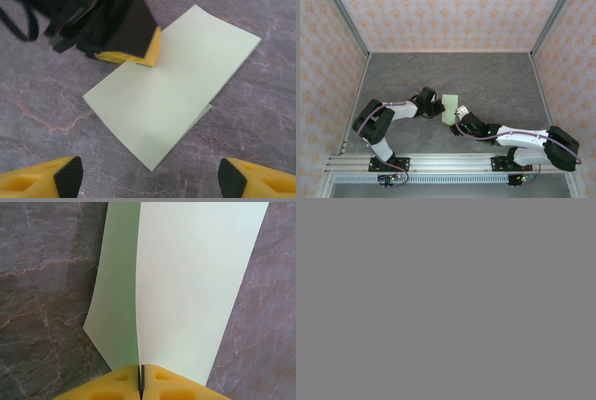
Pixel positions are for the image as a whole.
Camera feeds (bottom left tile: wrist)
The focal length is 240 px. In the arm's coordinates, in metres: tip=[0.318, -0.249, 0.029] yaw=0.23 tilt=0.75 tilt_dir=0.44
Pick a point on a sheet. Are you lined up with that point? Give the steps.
Sheet: pixel (189, 265)
Spot straight below the gripper: (117, 361)
Gap right in the image: about 0.047 m
Gap up in the image: about 0.036 m
Image right, in the arm's axes = (cos(yaw), sin(yaw)) = (cos(0.23), sin(0.23)) = (0.974, 0.228)
Image up, in the arm's axes = (-sin(yaw), cos(yaw)) = (-0.228, 0.974)
Move = gap right * image right + gap up * image up = 0.047 * (0.974, 0.228) + 0.036 * (-0.228, 0.974) = (0.038, 0.046) m
Target = tip + move = (0.318, -0.249) + (0.038, 0.046) = (0.356, -0.203) m
Distance to move = sqrt(0.038^2 + 0.046^2) = 0.060 m
Lined up (within 0.02 m)? 0.060 >= 0.02, so no
